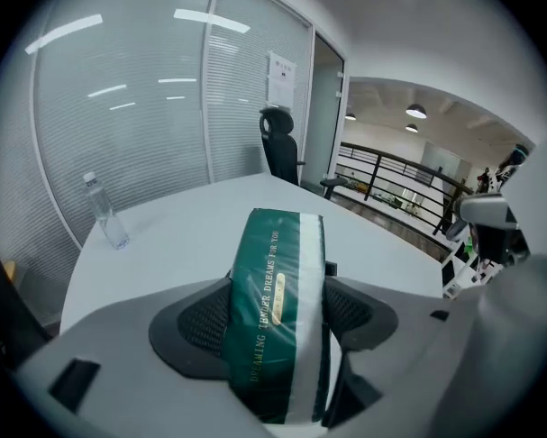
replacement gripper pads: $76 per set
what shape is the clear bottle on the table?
it's a tall, slim cylinder that narrows toward the cap.

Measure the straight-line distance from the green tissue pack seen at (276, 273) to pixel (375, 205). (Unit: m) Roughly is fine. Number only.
2.6

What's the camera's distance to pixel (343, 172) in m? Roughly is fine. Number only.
2.5

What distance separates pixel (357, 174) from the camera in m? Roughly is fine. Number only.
2.3

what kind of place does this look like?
it looks like an office with glass partitions and a railing looking over an open area.

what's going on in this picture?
a gripper is holding a green and white plastic-wrapped pack over a white table, with a clear bottle, a black office chair and glass partitions behind it.

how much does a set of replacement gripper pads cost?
$76

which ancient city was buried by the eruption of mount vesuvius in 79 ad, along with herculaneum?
pompeii

